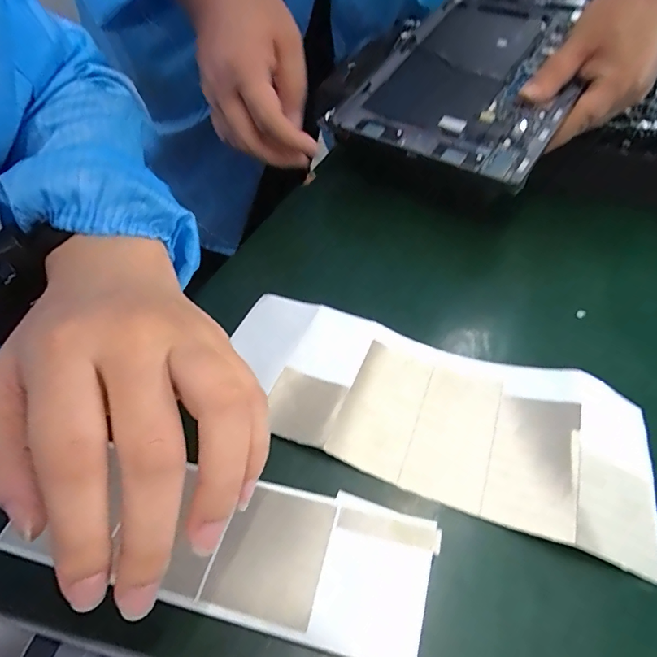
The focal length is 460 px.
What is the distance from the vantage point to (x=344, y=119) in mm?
370

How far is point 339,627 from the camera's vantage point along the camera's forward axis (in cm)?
18.4

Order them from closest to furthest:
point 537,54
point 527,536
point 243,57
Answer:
point 527,536
point 243,57
point 537,54

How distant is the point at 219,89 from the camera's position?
0.334 metres

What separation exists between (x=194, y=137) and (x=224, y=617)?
0.618 metres

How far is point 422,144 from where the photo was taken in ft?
1.133

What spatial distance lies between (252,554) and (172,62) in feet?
1.586

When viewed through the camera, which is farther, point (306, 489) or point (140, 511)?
point (306, 489)

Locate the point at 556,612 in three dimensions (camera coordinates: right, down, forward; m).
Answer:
(0.093, 0.116, 0.190)

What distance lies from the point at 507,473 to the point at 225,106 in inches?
12.16

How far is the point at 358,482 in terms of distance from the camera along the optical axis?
0.226 m

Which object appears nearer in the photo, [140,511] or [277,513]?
[140,511]

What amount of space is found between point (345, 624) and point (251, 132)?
309 millimetres

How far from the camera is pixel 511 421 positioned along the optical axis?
24.5cm

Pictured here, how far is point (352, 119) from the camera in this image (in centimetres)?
37.4

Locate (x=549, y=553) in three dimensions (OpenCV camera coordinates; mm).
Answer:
(97, 98, 203)

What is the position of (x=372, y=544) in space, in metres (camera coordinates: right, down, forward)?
(0.019, 0.093, 0.201)

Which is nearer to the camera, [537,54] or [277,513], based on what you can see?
[277,513]

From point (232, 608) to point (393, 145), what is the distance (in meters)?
0.315

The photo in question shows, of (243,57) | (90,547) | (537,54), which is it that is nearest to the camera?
(90,547)

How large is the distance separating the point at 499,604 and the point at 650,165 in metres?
0.375

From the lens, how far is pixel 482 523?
21.4cm

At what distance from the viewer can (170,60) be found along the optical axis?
474 mm
